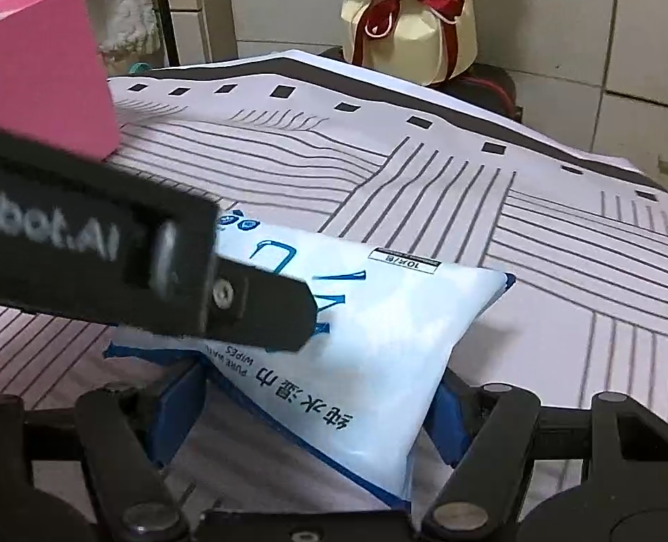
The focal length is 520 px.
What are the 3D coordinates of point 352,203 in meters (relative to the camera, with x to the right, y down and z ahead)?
(0.009, -0.034, 0.263)

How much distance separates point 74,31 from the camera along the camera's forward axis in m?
0.248

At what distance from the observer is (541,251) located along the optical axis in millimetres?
236

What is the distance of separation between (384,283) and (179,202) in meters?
0.083

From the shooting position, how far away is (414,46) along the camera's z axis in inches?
25.11

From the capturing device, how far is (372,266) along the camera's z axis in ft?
0.478

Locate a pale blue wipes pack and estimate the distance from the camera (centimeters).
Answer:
(367, 323), 13.3 centimeters

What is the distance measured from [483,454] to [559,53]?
0.847 meters

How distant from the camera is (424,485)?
14.9 centimetres

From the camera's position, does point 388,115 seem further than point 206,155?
Yes

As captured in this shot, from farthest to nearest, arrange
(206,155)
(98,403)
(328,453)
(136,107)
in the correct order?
1. (136,107)
2. (206,155)
3. (328,453)
4. (98,403)

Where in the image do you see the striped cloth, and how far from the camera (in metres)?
(593, 253), 0.235 metres

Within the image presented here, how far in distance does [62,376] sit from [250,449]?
86 millimetres

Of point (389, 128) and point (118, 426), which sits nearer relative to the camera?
point (118, 426)

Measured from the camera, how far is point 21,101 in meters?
0.229

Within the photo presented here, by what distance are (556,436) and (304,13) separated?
947mm

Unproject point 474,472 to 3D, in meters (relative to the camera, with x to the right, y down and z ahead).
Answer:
(0.021, 0.030, 0.072)

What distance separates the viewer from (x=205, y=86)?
0.406m

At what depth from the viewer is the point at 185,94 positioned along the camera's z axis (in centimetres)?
39.7
